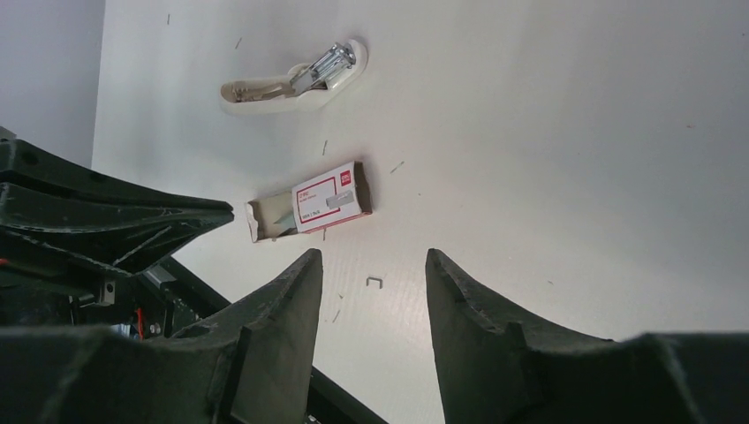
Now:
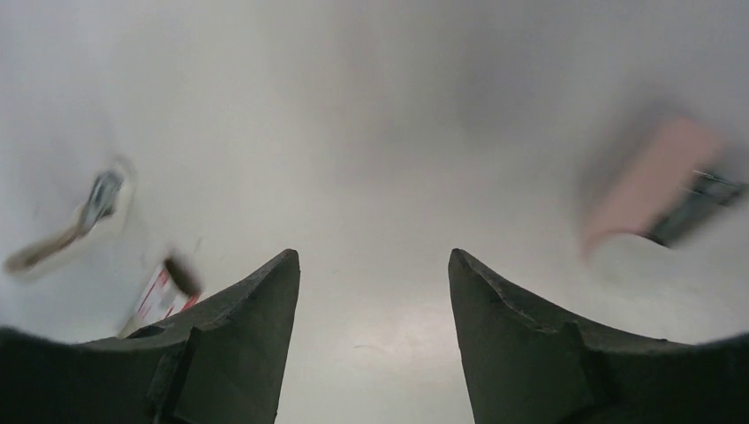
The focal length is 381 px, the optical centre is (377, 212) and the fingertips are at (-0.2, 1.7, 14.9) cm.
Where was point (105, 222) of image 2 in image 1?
[317, 93]
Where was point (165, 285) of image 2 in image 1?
[345, 186]
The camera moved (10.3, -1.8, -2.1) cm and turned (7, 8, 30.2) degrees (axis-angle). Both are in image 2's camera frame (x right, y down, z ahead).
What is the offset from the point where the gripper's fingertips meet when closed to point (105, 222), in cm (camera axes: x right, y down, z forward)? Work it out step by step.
In image 1: (317, 93)
Lens distortion: small
Without the rotation = (317, 93) rotated by (-7, -8, -30.2) degrees = (224, 197)
Disparity in x = 224 - 105 = 119 px
Pixels from centre = 224 - 377 = -153 px
Depth = (focal length * move right - pixels from centre * move ahead) / disparity = (381 * 10.3 - (-153) * (-2.1)) / 119 = (3924.3 - 321.3) / 119 = 3603 / 119 = 30.3 cm
Right of the camera ≈ -22.0 cm
Down from the camera ≈ 0.8 cm
Offset = (right, down, depth) - fingertips = (-22.0, 0.8, 30.3) - (-0.2, 1.7, 14.9) = (-21.8, -0.9, 15.4) cm
Is that point where the fingertips would close? no
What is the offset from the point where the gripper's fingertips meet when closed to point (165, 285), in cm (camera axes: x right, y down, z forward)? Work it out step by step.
In image 1: (345, 186)
Lens distortion: small
Without the rotation = (345, 186) rotated by (-7, -8, -30.2) degrees = (296, 265)
Disparity in x = 296 - 165 = 131 px
Pixels from centre = 296 - 377 = -81 px
Depth = (focal length * move right - pixels from centre * move ahead) / disparity = (381 * 10.3 - (-81) * (-2.1)) / 131 = (3924.3 - 170.1) / 131 = 3754.2 / 131 = 28.7 cm
Right of the camera ≈ -16.2 cm
Down from the camera ≈ 5.6 cm
Offset = (right, down, depth) - fingertips = (-16.2, 5.6, 28.7) - (-0.2, 1.7, 14.9) = (-16.0, 3.9, 13.8) cm
Is that point where the fingertips would close? no
